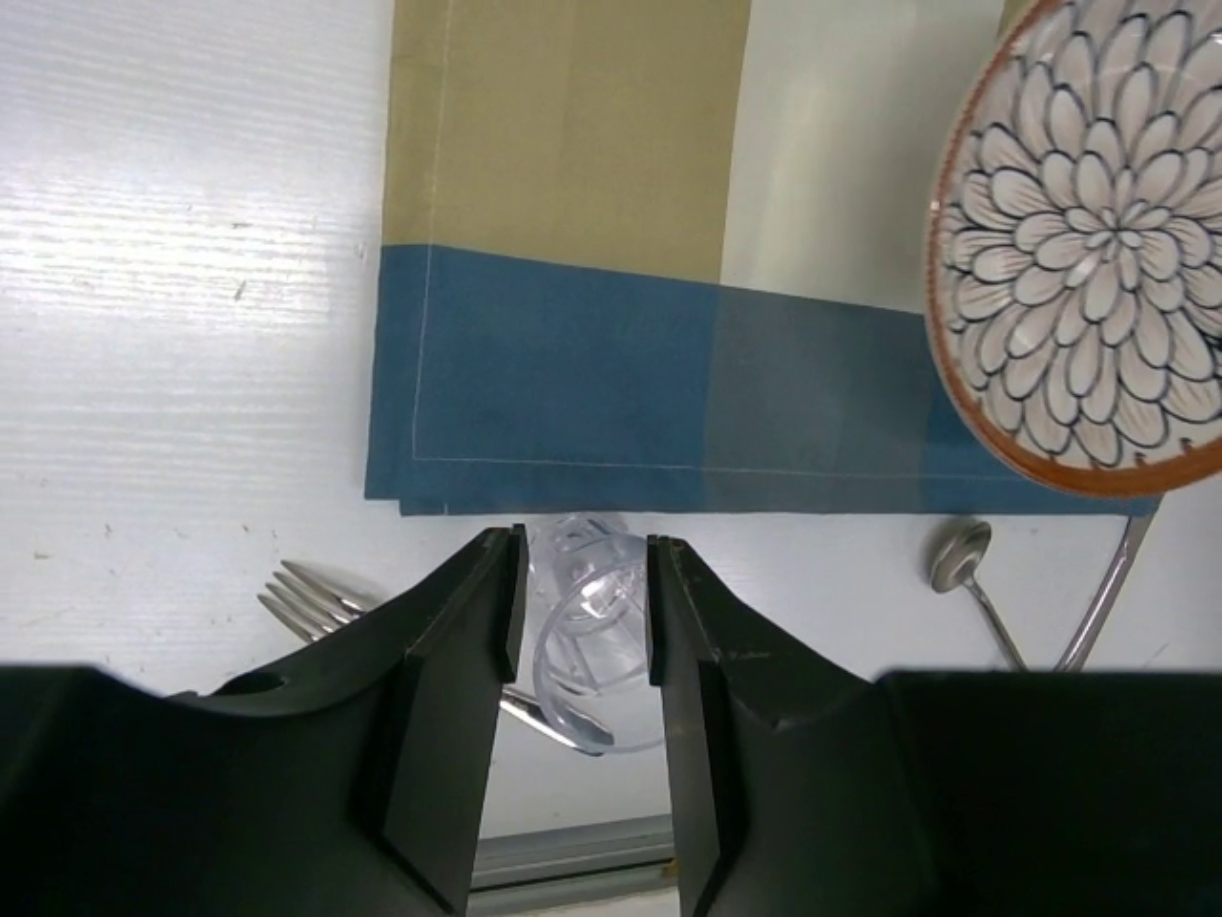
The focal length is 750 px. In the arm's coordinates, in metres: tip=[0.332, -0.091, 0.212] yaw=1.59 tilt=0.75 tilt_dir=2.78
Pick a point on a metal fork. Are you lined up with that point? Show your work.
Metal fork: pixel (312, 606)
Going straight down, the gripper lands at: (456, 420)
Gap right in the picture ≈ -0.066 m
Gap up in the picture ≈ -0.081 m
Picture right, in the arm's axes = (cos(yaw), sin(yaw)) = (cos(1.59), sin(1.59)) = (-0.019, 1.000)
Picture up, in the arm's axes = (-sin(yaw), cos(yaw)) = (-1.000, -0.019)
Move = gap right × picture right + gap up × picture up = -0.066 × (-0.019, 1.000) + (-0.081) × (-1.000, -0.019) = (0.082, -0.064) m
Goal = tip + move = (0.332, -0.091) + (0.082, -0.064) = (0.414, -0.155) m
Length of the move = √(0.082² + (-0.064)²) = 0.104 m
Lined up (within 0.02 m)? 0.104 ≥ 0.02, so no
